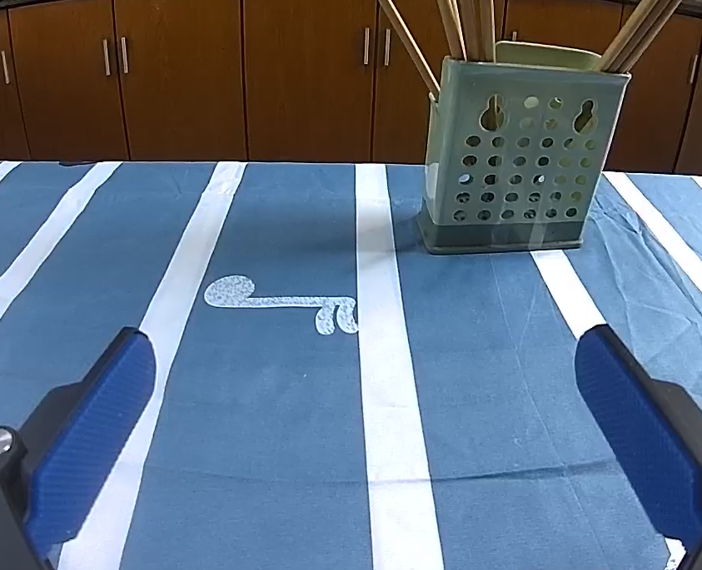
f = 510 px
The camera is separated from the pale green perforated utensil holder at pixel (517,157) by 13.0 in.
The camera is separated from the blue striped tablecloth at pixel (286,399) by 10.4 in.
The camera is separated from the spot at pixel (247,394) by 10.5 in.
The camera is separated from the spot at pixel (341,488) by 8.8 in.
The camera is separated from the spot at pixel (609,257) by 14.6 in.
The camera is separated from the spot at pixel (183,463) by 8.9 in.
